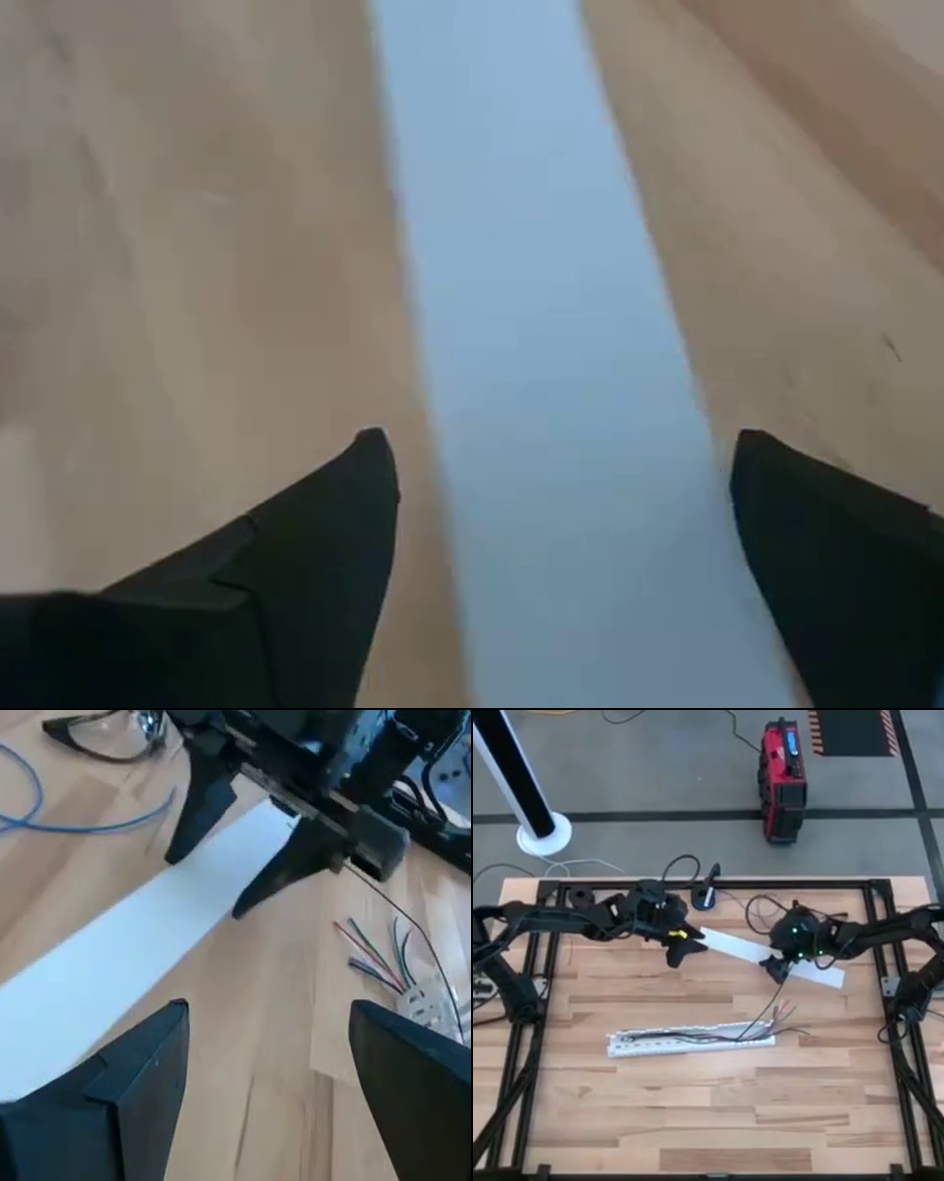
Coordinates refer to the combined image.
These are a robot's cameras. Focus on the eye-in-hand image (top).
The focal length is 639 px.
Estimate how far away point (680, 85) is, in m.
0.143
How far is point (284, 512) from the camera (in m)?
0.072
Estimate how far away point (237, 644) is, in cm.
5.4
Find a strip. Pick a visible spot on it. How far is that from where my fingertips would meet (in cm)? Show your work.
Where the fingertips would meet: at (574, 465), depth ≈ 10.9 cm
Strip: at (537, 355), depth ≈ 12.9 cm
Ahead = object depth - fingertip depth = 12.9 - 10.9 = 2.0 cm
Right of the fingertips ≈ -0.5 cm
Down from the fingertips ≈ -1.9 cm
Straight-line distance = √(ahead² + right² + down²) = √(2.0² + (-0.5)² + (-1.9)²) = 2.8 cm
